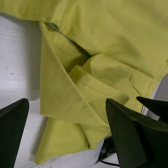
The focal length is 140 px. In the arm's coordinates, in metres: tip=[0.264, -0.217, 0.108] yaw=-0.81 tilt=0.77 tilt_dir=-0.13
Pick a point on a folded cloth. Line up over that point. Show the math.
Folded cloth: at (92, 87)
Where the gripper would land: (38, 80)
Error right in the image ≈ 0.071 m
Error up in the image ≈ -0.018 m
Image right, in the arm's axes = (cos(yaw), sin(yaw)) = (cos(-0.81), sin(-0.81)) = (0.689, -0.724)
Image up, in the arm's axes = (-sin(yaw), cos(yaw)) = (0.724, 0.689)
Move = error right * image right + error up * image up = 0.071 * (0.689, -0.724) + (-0.018) * (0.724, 0.689) = (0.036, -0.064) m
New position = tip + move = (0.264, -0.217) + (0.036, -0.064) = (0.300, -0.281) m
Length of the move = sqrt(0.036^2 + (-0.064)^2) = 0.073 m
Lined up before moving (within 0.02 m)? 0.073 >= 0.02, so no
